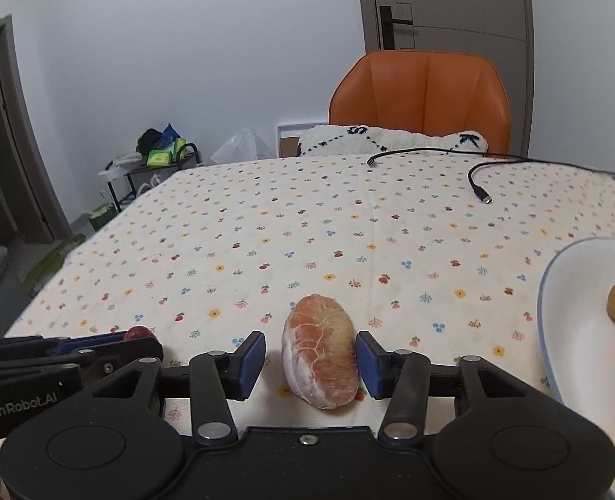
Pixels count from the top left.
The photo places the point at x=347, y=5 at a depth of 119.7 centimetres.
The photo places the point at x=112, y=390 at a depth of 6.8 centimetres.
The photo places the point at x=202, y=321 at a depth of 20.0 centimetres.
